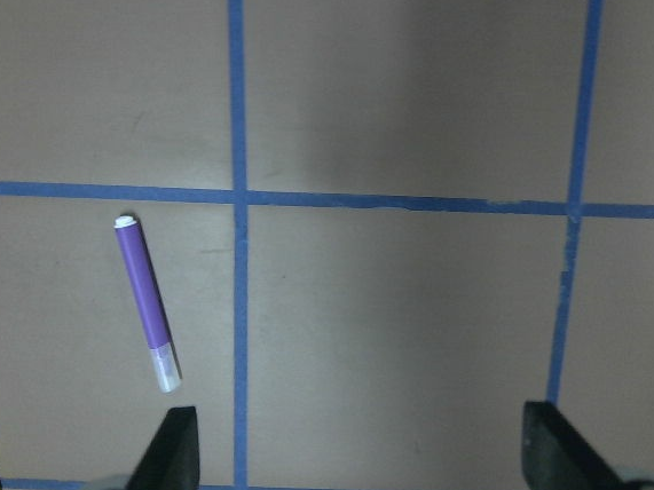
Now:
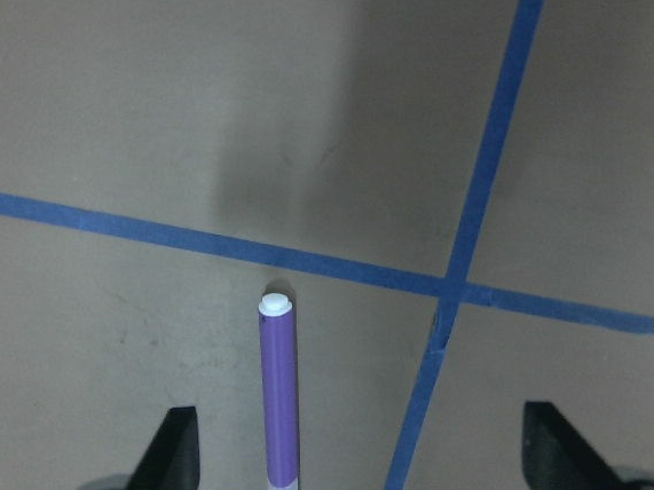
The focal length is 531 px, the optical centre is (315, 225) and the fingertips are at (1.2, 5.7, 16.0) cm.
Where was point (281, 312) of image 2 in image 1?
[126, 225]
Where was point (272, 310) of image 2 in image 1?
[120, 224]
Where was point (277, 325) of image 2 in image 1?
[126, 233]
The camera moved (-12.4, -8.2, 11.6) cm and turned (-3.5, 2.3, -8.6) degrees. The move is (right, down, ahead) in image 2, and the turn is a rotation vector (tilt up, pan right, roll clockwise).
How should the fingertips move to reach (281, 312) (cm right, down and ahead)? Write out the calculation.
Match in image 1: (126, 225)
Lens distortion: small
Corrected for the turn = (126, 225) rotated by (3.5, -2.3, 8.6) degrees = (106, 162)
Disparity in x = 106 - 281 = -175 px
Pixels from centre = 106 - 315 = -209 px
Depth = (focal length * move right - pixels from centre * move ahead) / disparity = (531 * (-12.4) - (-209) * 11.6) / (-175) = (-6584.4 - (-2424.4)) / (-175) = -4160 / (-175) = 23.8 cm
Right of the camera = (x - centre x) * depth / focal length = (281 - 315) * 23.8 / 531 = -1.5 cm
Down from the camera = (y - centre y) * depth / focal length = (312 - 225) * 23.8 / 531 = 3.9 cm
Offset = (right, down, depth) - fingertips = (-1.5, 3.9, 23.8) - (1.2, 5.7, 16.0) = (-2.7, -1.8, 7.8) cm
Between the fingers? no
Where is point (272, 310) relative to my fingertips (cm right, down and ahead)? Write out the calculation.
Match in image 1: (120, 224)
Lens distortion: small
Corrected for the turn = (120, 224) rotated by (3.5, -2.3, 8.6) degrees = (100, 160)
Disparity in x = 100 - 272 = -172 px
Pixels from centre = 100 - 315 = -215 px
Depth = (focal length * move right - pixels from centre * move ahead) / disparity = (531 * (-12.4) - (-215) * 11.6) / (-172) = (-6584.4 - (-2494)) / (-172) = -4090.4 / (-172) = 23.8 cm
Right of the camera = (x - centre x) * depth / focal length = (272 - 315) * 23.8 / 531 = -1.9 cm
Down from the camera = (y - centre y) * depth / focal length = (310 - 225) * 23.8 / 531 = 3.8 cm
Offset = (right, down, depth) - fingertips = (-1.9, 3.8, 23.8) - (1.2, 5.7, 16.0) = (-3.1, -1.9, 7.8) cm
Between the fingers? no
